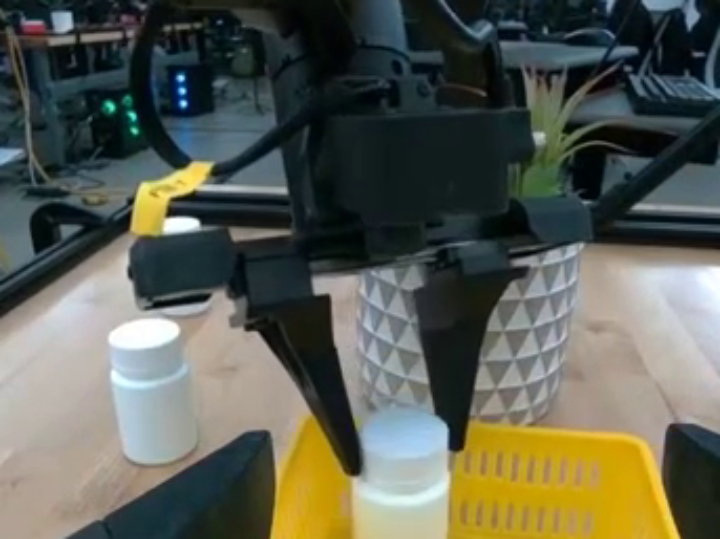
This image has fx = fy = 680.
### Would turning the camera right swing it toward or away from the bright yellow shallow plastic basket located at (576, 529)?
toward

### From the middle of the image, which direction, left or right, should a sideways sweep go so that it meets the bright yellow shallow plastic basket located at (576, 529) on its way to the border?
right

